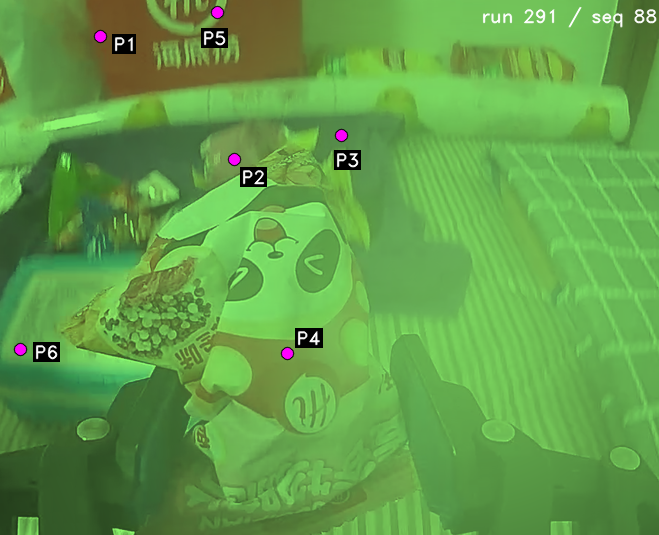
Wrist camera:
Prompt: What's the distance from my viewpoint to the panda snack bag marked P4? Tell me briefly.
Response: Its depth is about 8.3 centimetres.

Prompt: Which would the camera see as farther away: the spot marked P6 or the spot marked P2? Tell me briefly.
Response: the spot marked P2

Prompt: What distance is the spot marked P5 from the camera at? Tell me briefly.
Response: Maybe 38.1 centimetres.

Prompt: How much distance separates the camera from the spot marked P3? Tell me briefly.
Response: The spot marked P3 sits about 40.6 centimetres away.

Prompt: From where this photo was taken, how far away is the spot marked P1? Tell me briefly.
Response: 38.6 centimetres or so.

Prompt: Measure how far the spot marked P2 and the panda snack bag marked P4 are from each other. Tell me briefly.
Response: Roughly 26.4 centimetres.

